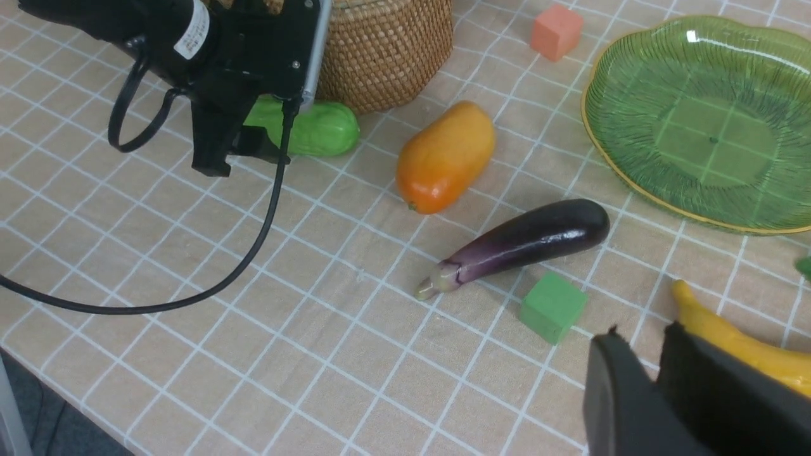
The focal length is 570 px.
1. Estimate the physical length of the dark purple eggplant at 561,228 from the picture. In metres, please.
approx. 0.146 metres
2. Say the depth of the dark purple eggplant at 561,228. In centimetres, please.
approx. 45.2 centimetres
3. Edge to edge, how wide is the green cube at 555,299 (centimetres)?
approx. 3.8 centimetres
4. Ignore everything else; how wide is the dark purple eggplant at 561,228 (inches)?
approx. 1.4 inches
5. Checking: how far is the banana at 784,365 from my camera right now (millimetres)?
approx. 386 millimetres
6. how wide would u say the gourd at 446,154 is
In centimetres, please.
approx. 6.4 centimetres
